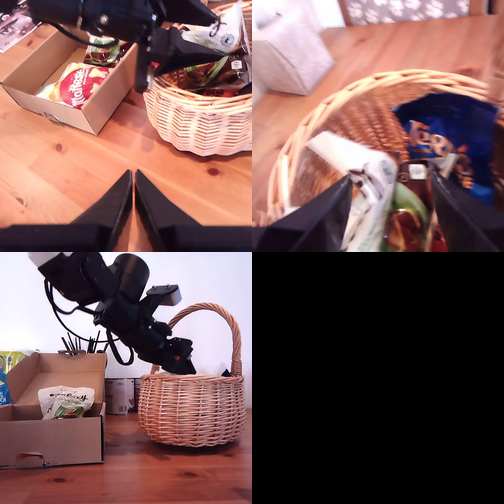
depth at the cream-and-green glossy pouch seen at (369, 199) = 12.3 centimetres
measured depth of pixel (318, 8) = 59.9 centimetres
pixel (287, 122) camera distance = 42.2 centimetres
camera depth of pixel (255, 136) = 42.7 centimetres
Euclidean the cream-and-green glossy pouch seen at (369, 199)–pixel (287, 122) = 33.9 centimetres
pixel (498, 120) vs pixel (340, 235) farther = pixel (498, 120)
